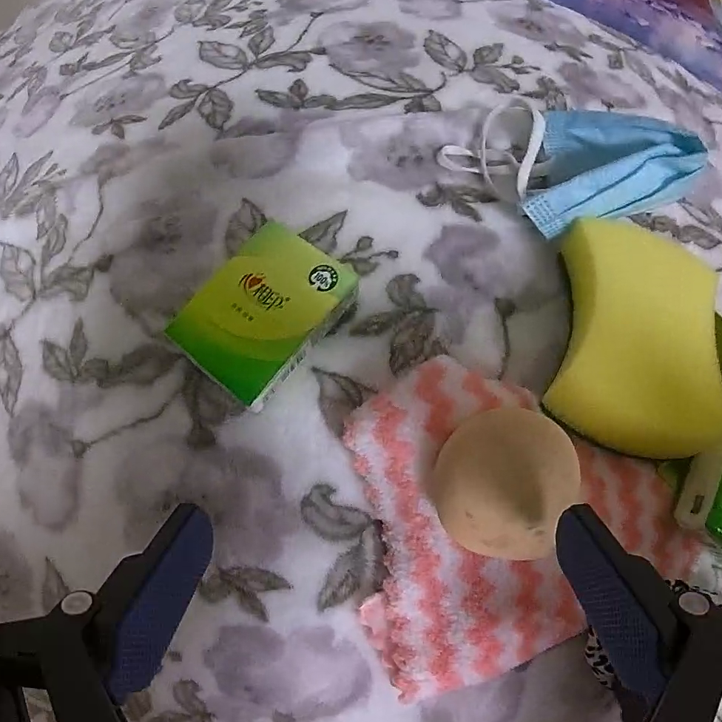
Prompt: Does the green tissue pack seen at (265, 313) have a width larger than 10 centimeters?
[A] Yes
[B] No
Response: [B]

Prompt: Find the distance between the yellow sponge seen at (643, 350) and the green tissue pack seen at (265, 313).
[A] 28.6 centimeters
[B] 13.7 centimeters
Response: [B]

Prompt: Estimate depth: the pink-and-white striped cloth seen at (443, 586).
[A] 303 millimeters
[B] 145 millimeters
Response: [B]

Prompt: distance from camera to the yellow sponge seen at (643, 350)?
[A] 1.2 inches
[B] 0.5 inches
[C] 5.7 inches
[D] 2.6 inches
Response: [C]

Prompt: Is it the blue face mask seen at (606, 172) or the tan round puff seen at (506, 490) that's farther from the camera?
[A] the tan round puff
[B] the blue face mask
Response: [B]

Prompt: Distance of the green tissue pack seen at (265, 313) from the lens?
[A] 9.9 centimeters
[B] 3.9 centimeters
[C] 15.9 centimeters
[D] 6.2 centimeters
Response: [C]

